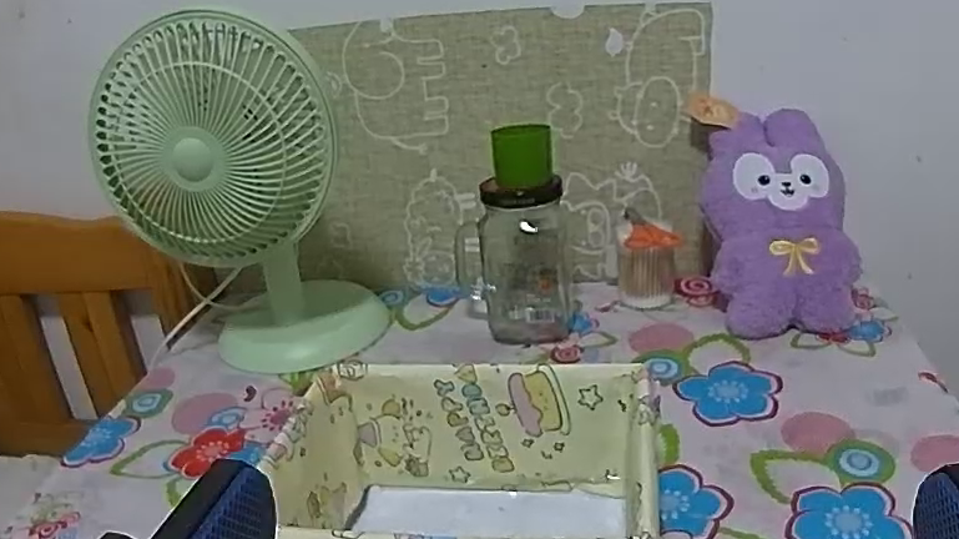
Question: When swapping the green lid and the purple plush toy, which object travels toward the right of the frame: the green lid or the purple plush toy?
Answer: The green lid.

Question: For an observer opposite the camera and looking at it, does the green lid appear to the left of the green desk fan?
Answer: Yes.

Question: Reading the objects left to right like words in a sentence, does the purple plush toy come before or after the green desk fan?
Answer: After.

